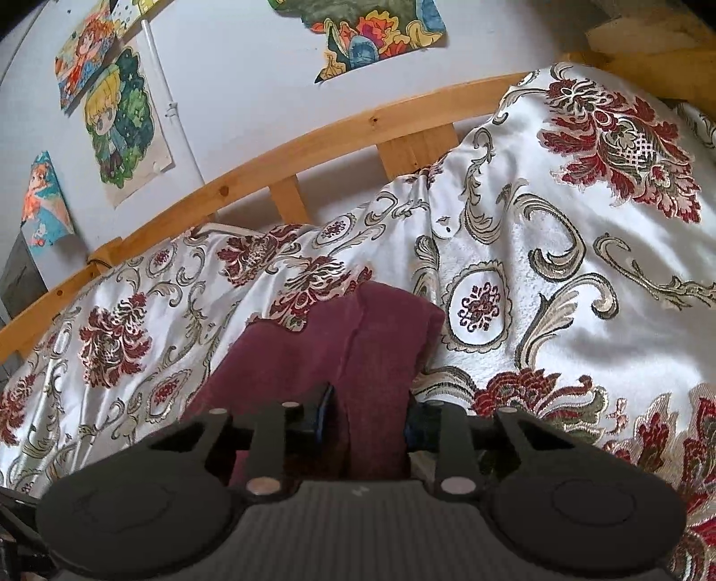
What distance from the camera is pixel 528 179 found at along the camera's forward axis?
0.703ft

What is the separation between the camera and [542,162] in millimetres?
211

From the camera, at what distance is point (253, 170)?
49.3 cm

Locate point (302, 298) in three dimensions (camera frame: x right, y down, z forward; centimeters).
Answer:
(-5.7, -1.2, 31.2)

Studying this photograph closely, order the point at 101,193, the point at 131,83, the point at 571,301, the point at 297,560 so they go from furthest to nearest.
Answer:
the point at 101,193 → the point at 131,83 → the point at 571,301 → the point at 297,560

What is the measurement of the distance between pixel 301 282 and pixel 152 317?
0.287 m

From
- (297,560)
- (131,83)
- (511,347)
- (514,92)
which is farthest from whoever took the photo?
(131,83)

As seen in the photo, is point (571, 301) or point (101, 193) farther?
point (101, 193)

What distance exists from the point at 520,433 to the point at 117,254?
0.855 m

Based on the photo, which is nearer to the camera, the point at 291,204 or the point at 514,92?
the point at 514,92

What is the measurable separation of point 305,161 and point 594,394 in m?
0.484

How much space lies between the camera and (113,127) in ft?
1.751

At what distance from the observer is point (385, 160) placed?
0.452 m

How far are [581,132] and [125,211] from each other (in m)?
0.899

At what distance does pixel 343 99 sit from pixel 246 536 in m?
0.578

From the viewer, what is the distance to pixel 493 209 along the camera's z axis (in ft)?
0.828

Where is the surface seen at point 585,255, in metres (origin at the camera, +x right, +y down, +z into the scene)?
(0.134, -0.033, 0.165)

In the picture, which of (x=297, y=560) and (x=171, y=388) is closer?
(x=297, y=560)

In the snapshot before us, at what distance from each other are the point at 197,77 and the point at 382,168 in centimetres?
42.9

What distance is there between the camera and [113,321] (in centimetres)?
43.3

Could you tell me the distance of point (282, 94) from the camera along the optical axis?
1.570 ft

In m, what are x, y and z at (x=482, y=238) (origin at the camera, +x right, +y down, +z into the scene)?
(0.097, -0.059, 0.253)

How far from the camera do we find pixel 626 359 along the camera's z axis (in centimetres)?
10.9
